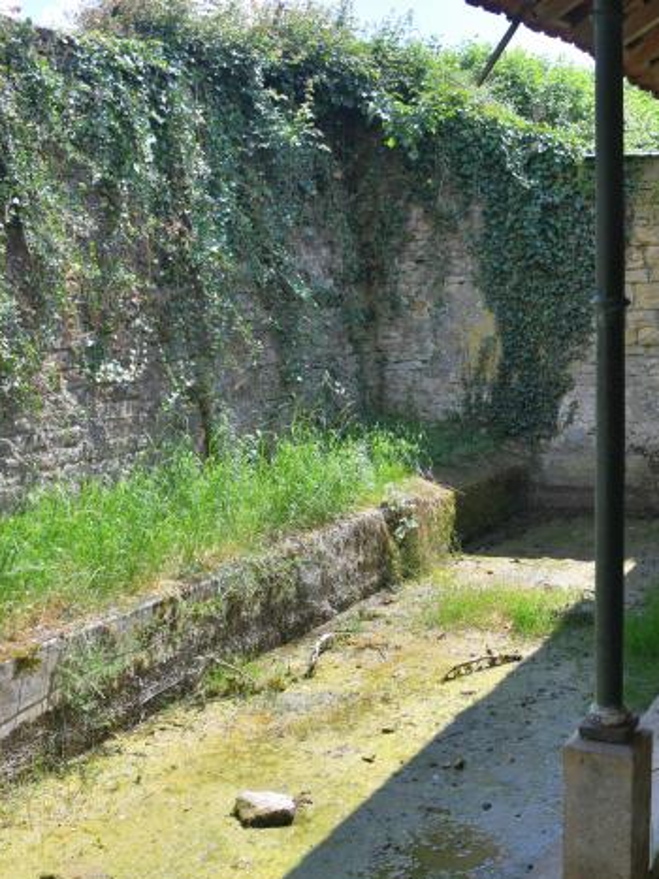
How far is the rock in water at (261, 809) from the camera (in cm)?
444.1
